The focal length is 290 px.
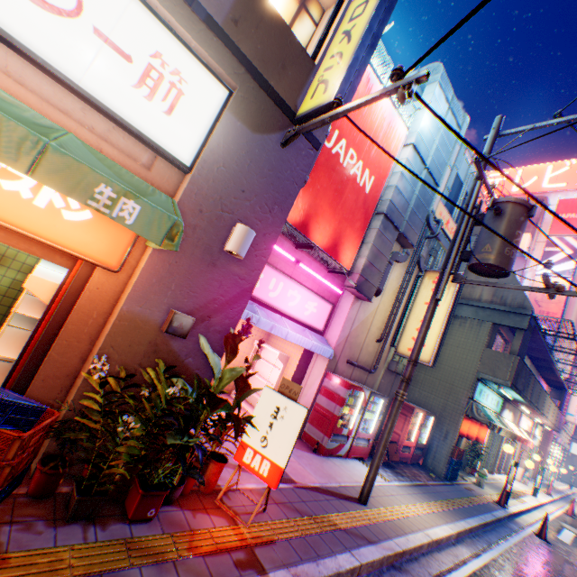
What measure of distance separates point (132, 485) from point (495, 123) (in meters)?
10.7

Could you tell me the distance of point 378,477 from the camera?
26.5 feet

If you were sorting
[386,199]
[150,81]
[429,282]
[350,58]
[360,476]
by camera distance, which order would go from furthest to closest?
[429,282] > [386,199] > [360,476] > [350,58] > [150,81]

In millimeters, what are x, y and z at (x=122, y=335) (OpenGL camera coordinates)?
(-2046, -582, -3549)

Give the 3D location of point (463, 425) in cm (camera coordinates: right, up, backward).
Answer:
(720, -561, -1184)

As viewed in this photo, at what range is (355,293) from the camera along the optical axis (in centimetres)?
864

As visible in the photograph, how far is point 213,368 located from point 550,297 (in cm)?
651

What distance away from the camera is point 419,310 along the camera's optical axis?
10398 mm

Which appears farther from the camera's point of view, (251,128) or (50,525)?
(251,128)

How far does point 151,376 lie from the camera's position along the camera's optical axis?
3.64m

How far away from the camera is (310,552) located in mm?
3959

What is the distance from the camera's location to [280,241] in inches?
303

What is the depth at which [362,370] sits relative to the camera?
9938 mm

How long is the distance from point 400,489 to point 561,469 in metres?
20.4

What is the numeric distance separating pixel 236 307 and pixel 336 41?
15.2ft

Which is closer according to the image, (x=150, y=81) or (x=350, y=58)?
(x=150, y=81)

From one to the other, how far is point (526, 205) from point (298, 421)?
6.45 m

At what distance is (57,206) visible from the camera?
3.18m

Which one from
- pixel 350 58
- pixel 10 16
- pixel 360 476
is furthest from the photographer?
pixel 360 476

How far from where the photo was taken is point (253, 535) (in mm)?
3775

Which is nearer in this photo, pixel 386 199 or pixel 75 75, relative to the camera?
pixel 75 75

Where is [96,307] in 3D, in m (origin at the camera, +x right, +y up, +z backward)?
(-2.38, -0.24, -3.58)

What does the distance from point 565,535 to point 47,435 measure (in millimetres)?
18144
